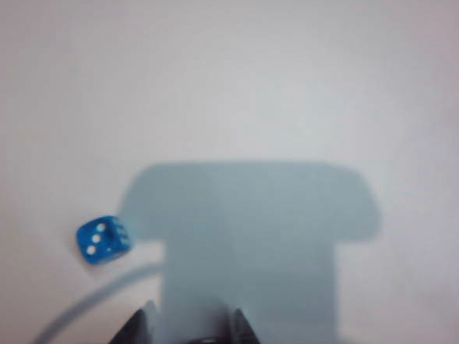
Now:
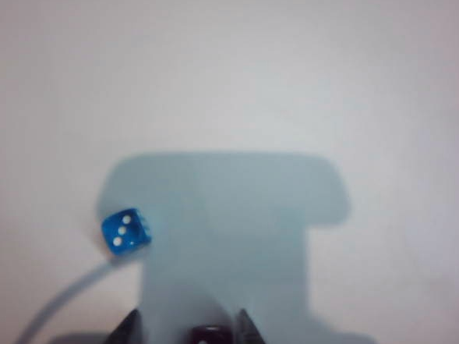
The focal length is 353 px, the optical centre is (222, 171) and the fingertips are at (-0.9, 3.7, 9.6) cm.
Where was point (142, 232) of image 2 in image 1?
[117, 241]
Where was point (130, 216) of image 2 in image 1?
[105, 224]
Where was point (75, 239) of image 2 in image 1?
[53, 246]
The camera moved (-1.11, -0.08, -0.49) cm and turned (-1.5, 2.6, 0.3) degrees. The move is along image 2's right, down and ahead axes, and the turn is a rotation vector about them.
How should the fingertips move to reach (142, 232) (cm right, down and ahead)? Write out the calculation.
Match in image 1: (117, 241)
Lens distortion: small
Corrected for the turn = (117, 241) rotated by (1.5, -2.6, -0.3) degrees = (100, 233)
Disparity in x = 100 - 142 = -42 px
Pixels from centre = 100 - 222 = -122 px
Depth = (focal length * move right - pixels from centre * move ahead) / disparity = (353 * (-1.11) - (-122) * (-0.49)) / (-42) = (-391.83 - 59.78) / (-42) = -451.61 / (-42) = 10.8 cm
Right of the camera = (x - centre x) * depth / focal length = (142 - 222) * 10.8 / 353 = -2.4 cm
Down from the camera = (y - centre y) * depth / focal length = (232 - 171) * 10.8 / 353 = 1.9 cm
From the fingertips = (right, down, depth) - fingertips = (-2.4, 1.9, 10.8) - (-0.9, 3.7, 9.6) = (-1.5, -1.8, 1.2) cm
Between the fingers? no
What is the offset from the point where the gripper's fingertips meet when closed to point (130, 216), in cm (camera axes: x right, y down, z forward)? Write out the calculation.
Match in image 1: (105, 224)
Lens distortion: small
Corrected for the turn = (105, 224) rotated by (1.5, -2.6, -0.3) degrees = (88, 216)
Disparity in x = 88 - 130 = -42 px
Pixels from centre = 88 - 222 = -134 px
Depth = (focal length * move right - pixels from centre * move ahead) / disparity = (353 * (-1.11) - (-134) * (-0.49)) / (-42) = (-391.83 - 65.66) / (-42) = -457.49 / (-42) = 10.9 cm
Right of the camera = (x - centre x) * depth / focal length = (130 - 222) * 10.9 / 353 = -2.8 cm
Down from the camera = (y - centre y) * depth / focal length = (216 - 171) * 10.9 / 353 = 1.4 cm
From the fingertips = (right, down, depth) - fingertips = (-2.8, 1.4, 10.9) - (-0.9, 3.7, 9.6) = (-1.9, -2.3, 1.3) cm
Between the fingers? no
